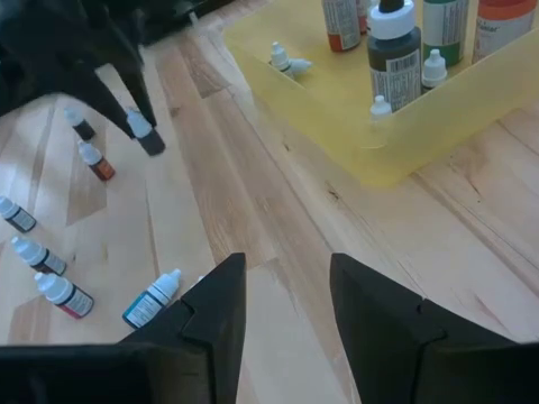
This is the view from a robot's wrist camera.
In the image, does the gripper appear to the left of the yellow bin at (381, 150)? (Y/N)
Y
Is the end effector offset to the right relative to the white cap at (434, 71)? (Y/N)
N
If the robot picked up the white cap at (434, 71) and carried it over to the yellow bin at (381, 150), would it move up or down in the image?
down
